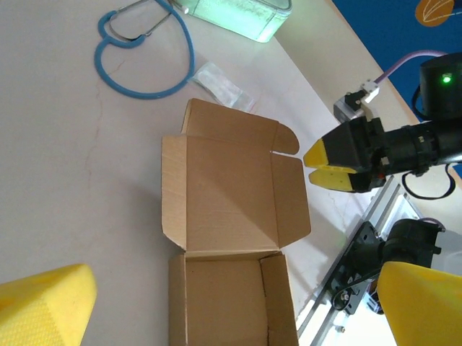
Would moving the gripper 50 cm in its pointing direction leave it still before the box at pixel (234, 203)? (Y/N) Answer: N
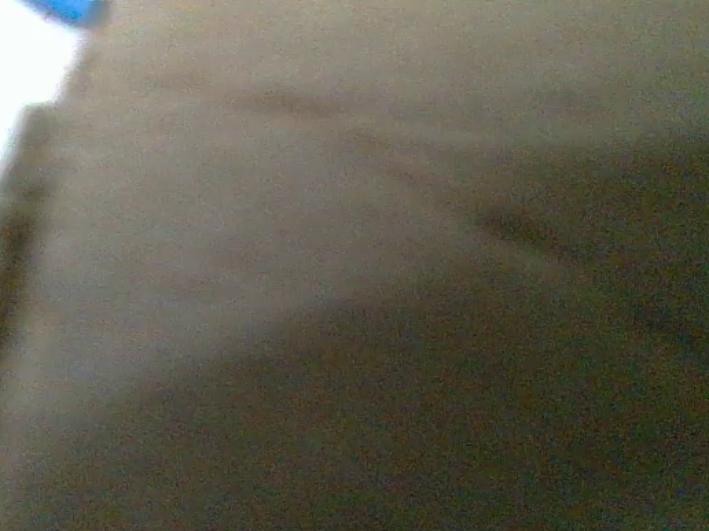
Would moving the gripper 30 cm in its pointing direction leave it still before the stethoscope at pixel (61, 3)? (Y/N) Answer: N
